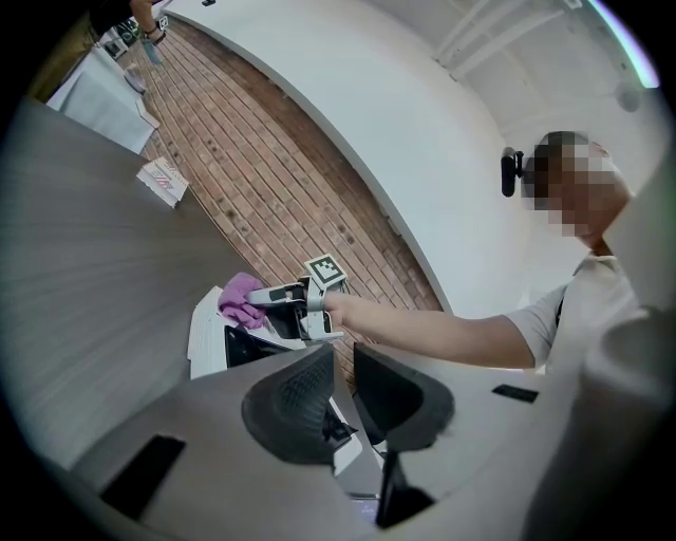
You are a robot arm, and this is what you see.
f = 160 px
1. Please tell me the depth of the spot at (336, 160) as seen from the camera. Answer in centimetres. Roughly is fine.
71 cm.
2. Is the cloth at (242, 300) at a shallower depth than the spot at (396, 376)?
No.
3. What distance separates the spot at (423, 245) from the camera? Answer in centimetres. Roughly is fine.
74 cm.
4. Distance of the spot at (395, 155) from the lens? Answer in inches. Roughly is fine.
25 in.
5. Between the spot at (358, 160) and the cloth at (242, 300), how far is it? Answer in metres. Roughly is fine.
0.70 m.
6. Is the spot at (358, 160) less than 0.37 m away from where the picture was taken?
No.
